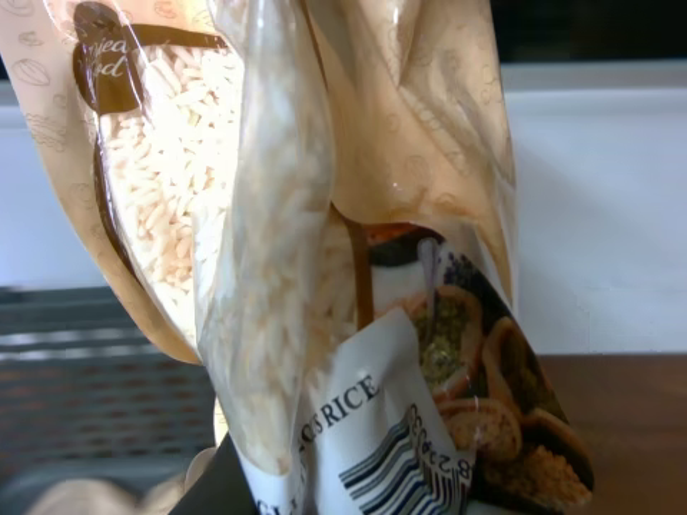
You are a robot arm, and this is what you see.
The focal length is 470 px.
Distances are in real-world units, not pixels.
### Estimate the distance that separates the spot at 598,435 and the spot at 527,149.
That's roughly 36 cm.

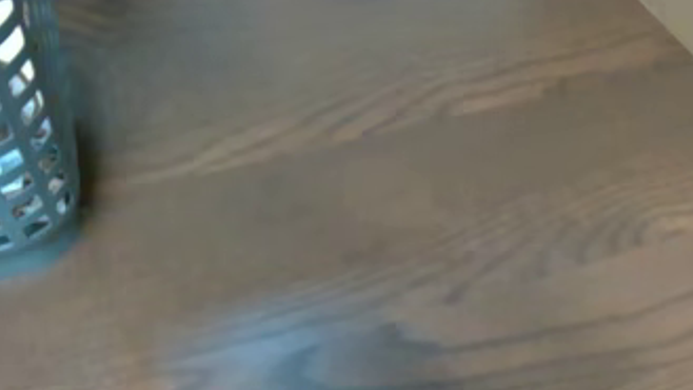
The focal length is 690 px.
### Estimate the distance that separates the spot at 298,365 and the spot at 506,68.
That's roughly 36 cm.

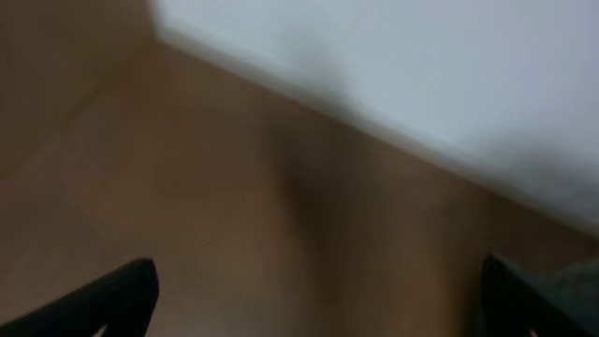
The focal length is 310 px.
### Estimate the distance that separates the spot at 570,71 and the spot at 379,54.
That's roughly 23 cm.

